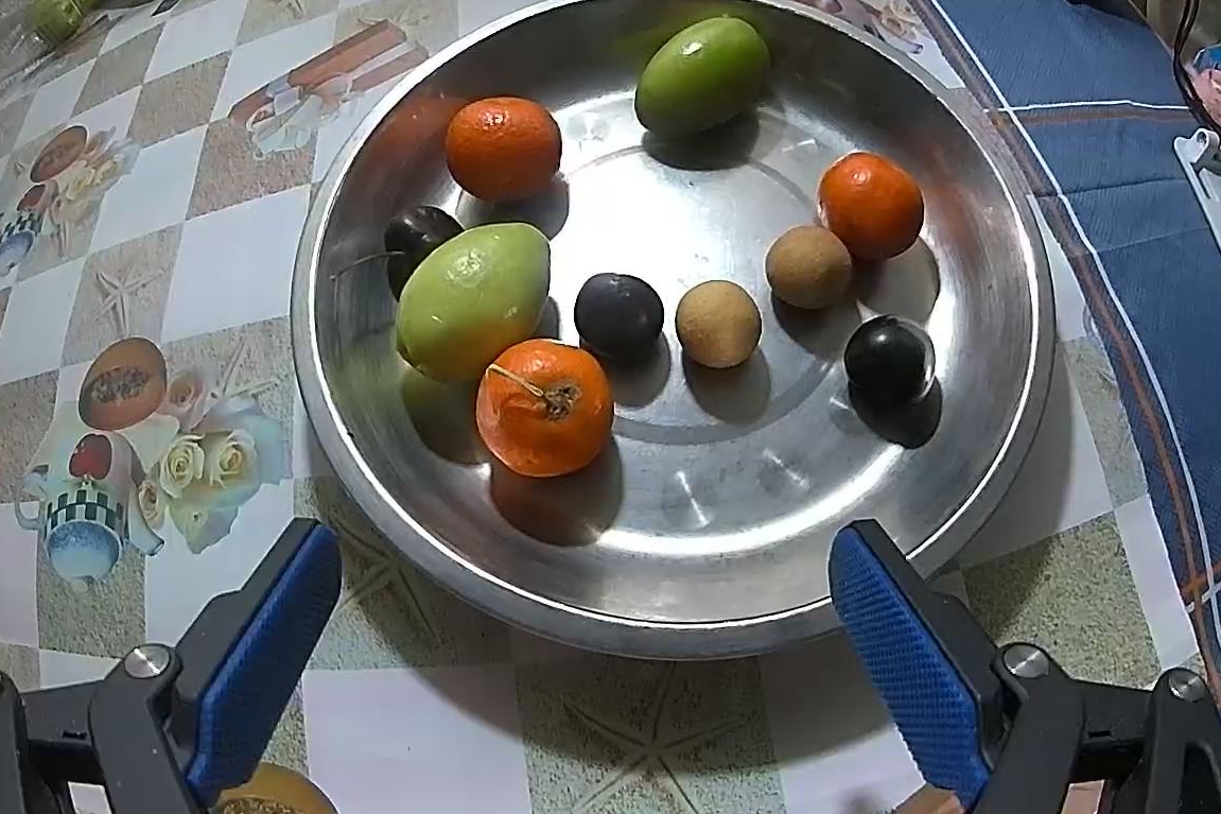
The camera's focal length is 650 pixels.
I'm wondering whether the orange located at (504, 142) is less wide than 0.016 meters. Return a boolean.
false
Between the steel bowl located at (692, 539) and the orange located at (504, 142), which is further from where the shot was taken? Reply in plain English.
As for the orange located at (504, 142) and the steel bowl located at (692, 539), the farther away is the orange.
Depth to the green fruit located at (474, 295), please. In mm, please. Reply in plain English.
In camera coordinates, the green fruit located at (474, 295) has a depth of 180 millimeters.
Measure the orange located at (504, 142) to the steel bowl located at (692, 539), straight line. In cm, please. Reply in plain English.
The 3D distance between the orange located at (504, 142) and the steel bowl located at (692, 539) comes to 13.6 centimeters.
